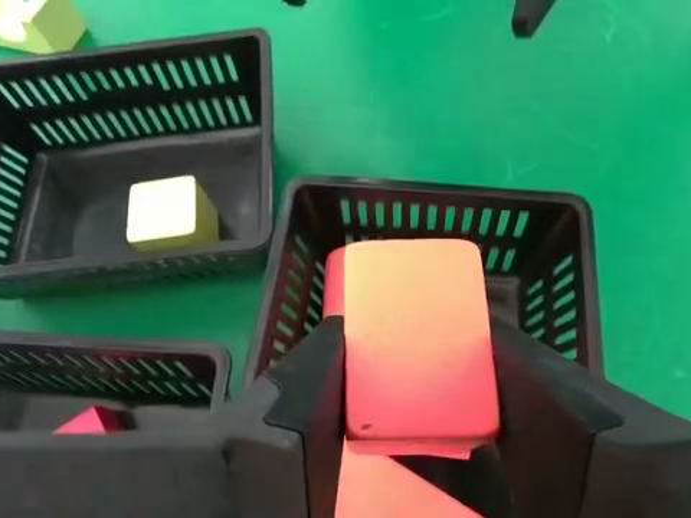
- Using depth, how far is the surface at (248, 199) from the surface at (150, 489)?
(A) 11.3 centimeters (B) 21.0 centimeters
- B
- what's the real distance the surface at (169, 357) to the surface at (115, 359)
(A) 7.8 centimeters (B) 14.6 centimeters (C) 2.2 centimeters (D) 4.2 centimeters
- C
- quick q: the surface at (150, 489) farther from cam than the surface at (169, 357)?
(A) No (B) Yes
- A
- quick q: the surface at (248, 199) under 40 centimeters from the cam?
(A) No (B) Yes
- B
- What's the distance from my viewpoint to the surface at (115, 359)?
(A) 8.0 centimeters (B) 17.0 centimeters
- B
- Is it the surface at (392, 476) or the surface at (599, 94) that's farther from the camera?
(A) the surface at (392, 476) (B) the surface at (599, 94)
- B
